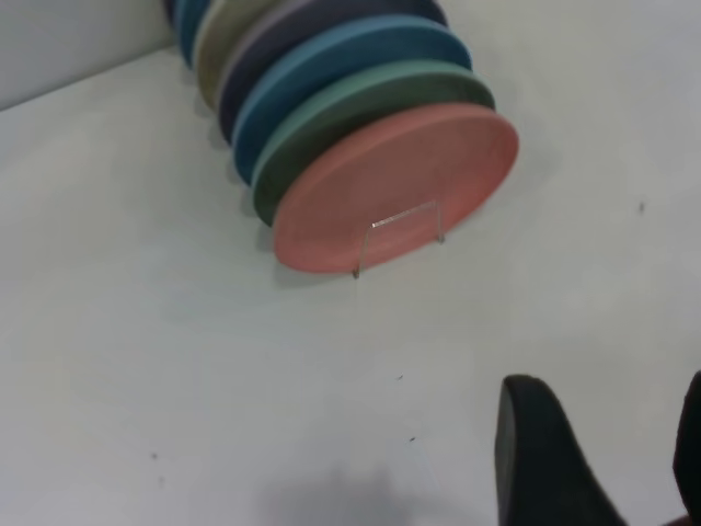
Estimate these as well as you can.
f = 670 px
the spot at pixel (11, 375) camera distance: 0.574 metres
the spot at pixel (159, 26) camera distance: 0.626 metres
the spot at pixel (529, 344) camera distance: 0.576 metres
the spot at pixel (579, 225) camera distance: 0.602 metres
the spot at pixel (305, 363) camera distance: 0.574 metres
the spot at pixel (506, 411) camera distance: 0.118 metres
